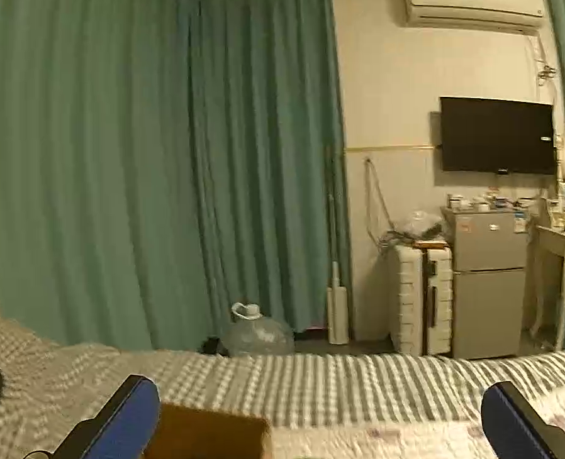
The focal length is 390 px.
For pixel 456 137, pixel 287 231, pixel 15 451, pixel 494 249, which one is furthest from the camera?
pixel 287 231

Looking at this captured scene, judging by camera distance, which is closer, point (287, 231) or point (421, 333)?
point (421, 333)

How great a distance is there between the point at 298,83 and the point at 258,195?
71.8cm

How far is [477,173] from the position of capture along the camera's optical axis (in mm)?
2004

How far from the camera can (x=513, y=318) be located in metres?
1.73

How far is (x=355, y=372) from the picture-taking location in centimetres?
58.7

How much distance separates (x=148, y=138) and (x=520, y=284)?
6.601 feet

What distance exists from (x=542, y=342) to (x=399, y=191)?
123.0 centimetres

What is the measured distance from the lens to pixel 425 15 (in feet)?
6.22

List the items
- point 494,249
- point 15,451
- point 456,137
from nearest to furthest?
point 15,451 → point 494,249 → point 456,137

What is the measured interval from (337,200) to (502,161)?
0.99m

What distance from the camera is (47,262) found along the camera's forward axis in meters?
1.15

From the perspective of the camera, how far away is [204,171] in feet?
7.67

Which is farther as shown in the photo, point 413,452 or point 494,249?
point 494,249

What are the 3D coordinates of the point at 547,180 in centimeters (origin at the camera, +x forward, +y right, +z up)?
(190.1, 154.4, 32.8)

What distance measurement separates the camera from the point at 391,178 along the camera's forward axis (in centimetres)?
213.5

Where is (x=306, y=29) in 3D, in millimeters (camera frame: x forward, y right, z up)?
(2148, 120, 1227)

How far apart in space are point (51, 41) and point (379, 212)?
1.85 metres

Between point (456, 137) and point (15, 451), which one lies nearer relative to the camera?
point (15, 451)

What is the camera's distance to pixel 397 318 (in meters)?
1.87

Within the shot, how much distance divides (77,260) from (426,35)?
2.13 metres

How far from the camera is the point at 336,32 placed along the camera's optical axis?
210.7cm

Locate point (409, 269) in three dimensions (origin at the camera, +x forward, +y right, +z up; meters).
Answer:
(1.762, 0.597, -0.184)
